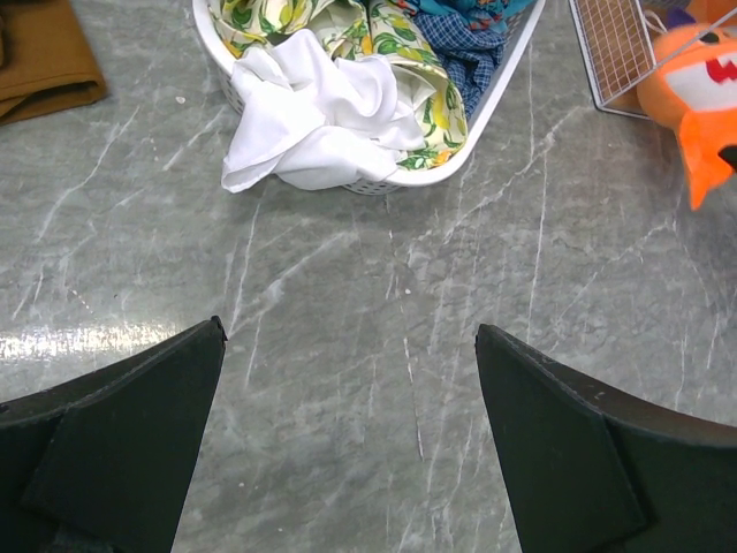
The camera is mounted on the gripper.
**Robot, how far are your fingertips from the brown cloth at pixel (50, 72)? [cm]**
32.3

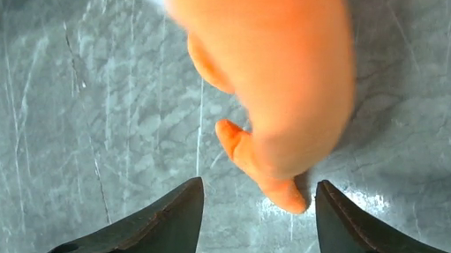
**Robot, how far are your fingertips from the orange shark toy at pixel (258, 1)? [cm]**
7.5

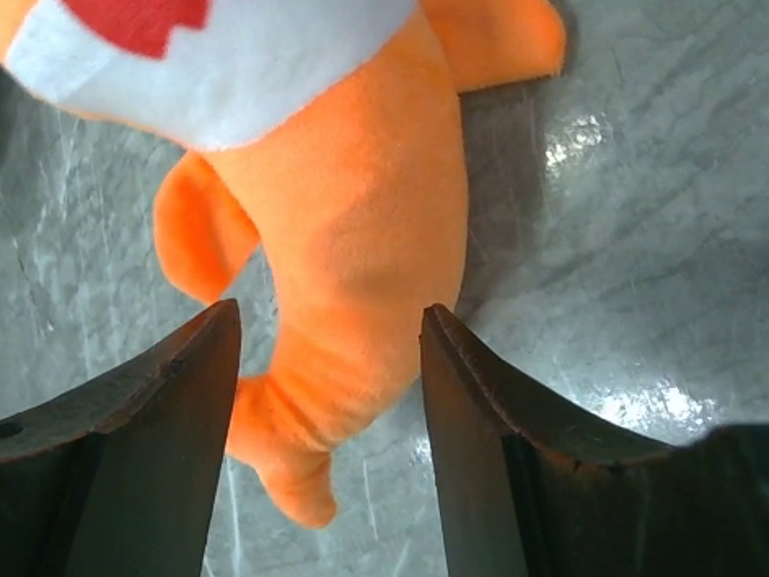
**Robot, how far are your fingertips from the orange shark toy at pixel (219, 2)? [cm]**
7.3

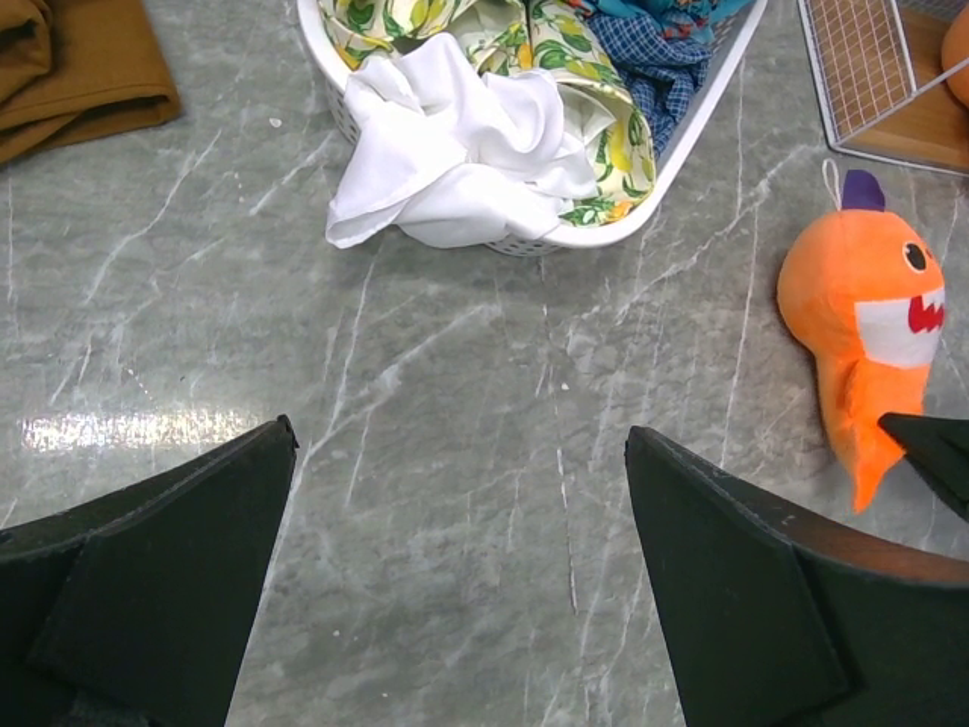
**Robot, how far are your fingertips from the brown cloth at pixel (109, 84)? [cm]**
31.2

